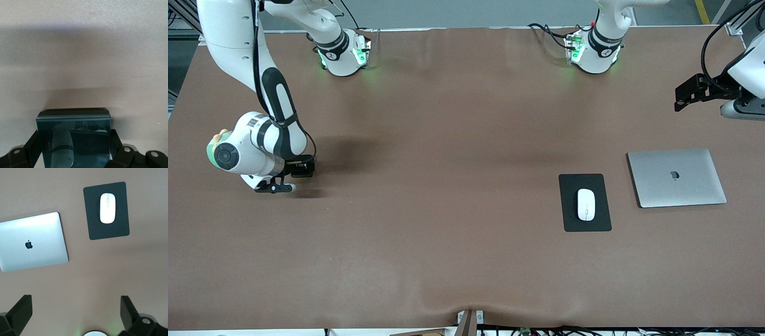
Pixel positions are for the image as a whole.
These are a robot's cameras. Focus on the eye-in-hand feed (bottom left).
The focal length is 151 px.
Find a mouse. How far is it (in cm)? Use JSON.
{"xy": [107, 208], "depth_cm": 56.7}
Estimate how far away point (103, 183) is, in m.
0.577
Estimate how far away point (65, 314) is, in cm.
70.9
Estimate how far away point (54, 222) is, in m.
0.608
